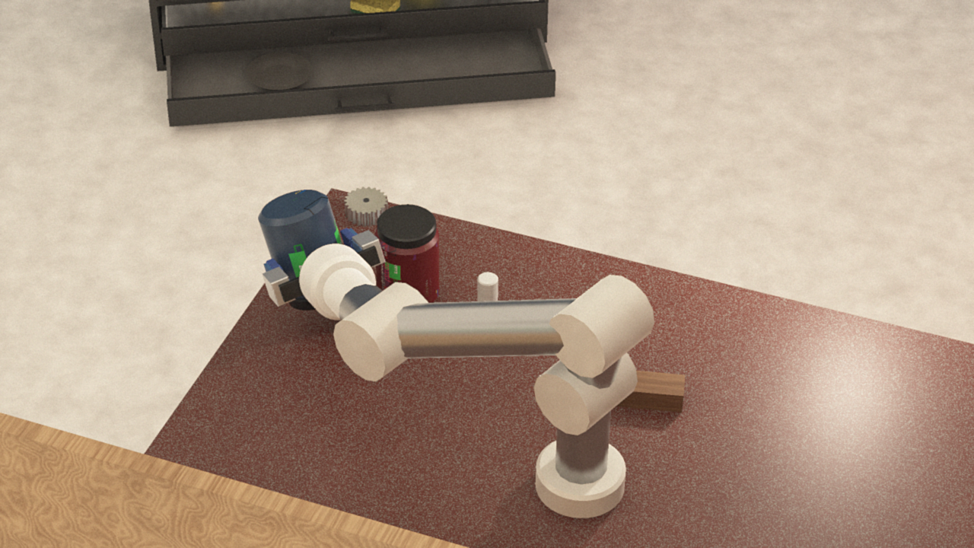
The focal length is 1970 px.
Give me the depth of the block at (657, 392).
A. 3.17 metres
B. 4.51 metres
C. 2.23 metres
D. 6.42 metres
C.
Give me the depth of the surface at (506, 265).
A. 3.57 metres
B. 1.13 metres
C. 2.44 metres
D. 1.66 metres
C.
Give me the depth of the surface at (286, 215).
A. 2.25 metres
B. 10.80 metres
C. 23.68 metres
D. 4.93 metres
A.
